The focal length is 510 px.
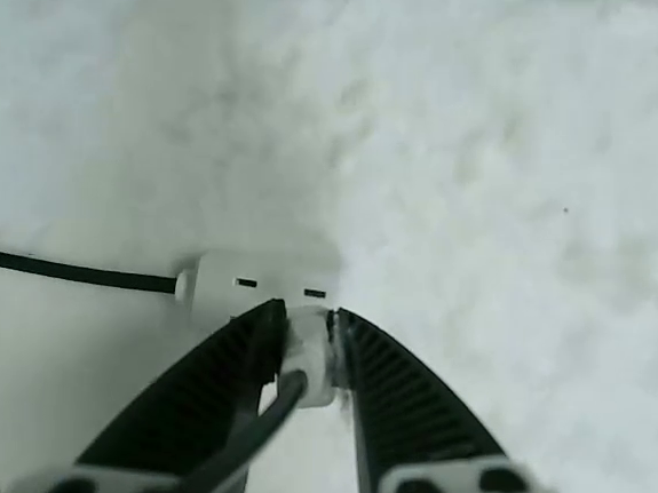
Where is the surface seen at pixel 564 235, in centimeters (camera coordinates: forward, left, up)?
(17.4, -7.9, 0.4)

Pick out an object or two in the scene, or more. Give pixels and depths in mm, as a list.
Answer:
- bench (493, 118): 179 mm
- small white plug (311, 359): 120 mm
- socket (255, 285): 180 mm

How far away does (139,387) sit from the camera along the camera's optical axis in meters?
0.180

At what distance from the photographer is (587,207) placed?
0.572 feet

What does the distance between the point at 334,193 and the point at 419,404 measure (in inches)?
3.78

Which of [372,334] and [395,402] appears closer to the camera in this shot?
[395,402]

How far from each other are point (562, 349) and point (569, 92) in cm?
8.7

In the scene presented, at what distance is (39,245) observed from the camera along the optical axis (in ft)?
0.610

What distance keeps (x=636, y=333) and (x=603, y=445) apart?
0.038 metres

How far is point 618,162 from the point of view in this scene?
6.88 inches

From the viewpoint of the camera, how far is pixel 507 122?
0.178 metres

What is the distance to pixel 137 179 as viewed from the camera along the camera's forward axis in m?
0.186

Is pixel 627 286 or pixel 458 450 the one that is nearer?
pixel 458 450

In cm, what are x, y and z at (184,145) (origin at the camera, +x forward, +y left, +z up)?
(18.5, 5.1, 3.6)

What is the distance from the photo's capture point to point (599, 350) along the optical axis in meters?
0.170

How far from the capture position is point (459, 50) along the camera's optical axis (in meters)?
0.182

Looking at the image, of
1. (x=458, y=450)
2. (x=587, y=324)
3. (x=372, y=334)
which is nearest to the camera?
(x=458, y=450)

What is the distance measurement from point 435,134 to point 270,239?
0.223 feet
